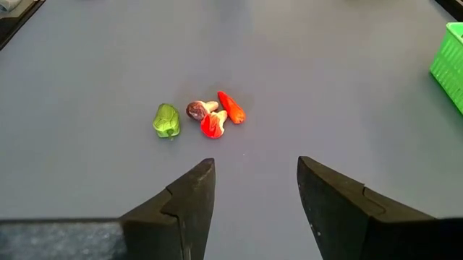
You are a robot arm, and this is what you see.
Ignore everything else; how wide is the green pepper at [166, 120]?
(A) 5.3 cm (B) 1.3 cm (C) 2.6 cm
(C)
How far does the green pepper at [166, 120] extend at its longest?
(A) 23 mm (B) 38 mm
(B)
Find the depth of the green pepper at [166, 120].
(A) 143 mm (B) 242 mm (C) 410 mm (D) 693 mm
(B)
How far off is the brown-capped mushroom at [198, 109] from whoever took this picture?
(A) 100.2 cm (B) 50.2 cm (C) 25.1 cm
(C)
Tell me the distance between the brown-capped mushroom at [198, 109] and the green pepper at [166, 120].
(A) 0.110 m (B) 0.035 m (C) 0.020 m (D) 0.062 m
(B)
